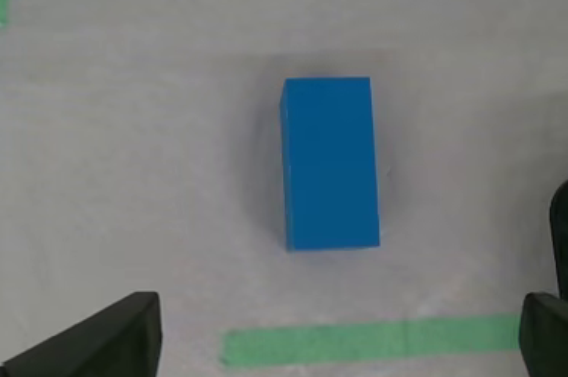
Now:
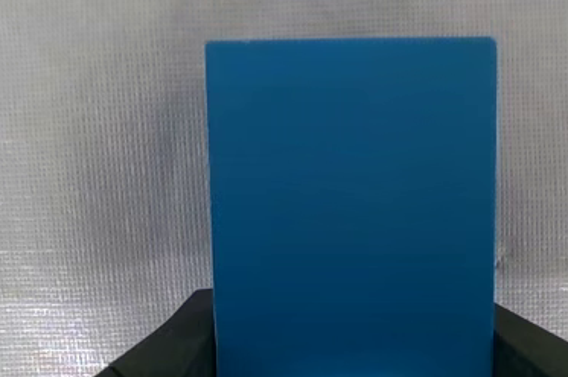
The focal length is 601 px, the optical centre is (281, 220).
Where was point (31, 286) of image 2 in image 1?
[206, 178]
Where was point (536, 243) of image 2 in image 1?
[402, 166]
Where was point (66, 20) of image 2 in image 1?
[224, 80]
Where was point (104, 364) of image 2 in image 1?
[233, 210]
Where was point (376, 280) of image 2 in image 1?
[340, 149]
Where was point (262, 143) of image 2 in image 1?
[305, 108]
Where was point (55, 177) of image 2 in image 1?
[217, 137]
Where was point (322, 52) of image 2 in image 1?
[322, 83]
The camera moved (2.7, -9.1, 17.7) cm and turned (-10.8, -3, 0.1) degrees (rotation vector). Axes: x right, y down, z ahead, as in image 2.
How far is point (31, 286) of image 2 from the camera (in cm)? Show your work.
In image 1: (206, 178)
Lens distortion: small
Corrected for the turn = (206, 178) rotated by (10.8, 3, -0.1) degrees = (236, 62)
Shift in y = 62 − 286 = -224 px
Pixels from centre = 62 − 220 = -158 px
Depth = (focal length × move down − pixels from centre × move ahead) ÷ shift = (601 × (-9.1) − (-158) × 17.7) ÷ (-224) = (-5469.1 − (-2796.6)) ÷ (-224) = -2672.5 ÷ (-224) = 11.9 cm
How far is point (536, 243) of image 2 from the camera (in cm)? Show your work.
In image 1: (402, 166)
Lens distortion: small
Corrected for the turn = (402, 166) rotated by (10.8, 3, -0.1) degrees = (440, 47)
Shift in y = 47 − 243 = -196 px
Pixels from centre = 47 − 220 = -173 px
Depth = (focal length × move down − pixels from centre × move ahead) ÷ shift = (601 × (-9.1) − (-173) × 17.7) ÷ (-196) = (-5469.1 − (-3062.1)) ÷ (-196) = -2407 ÷ (-196) = 12.3 cm
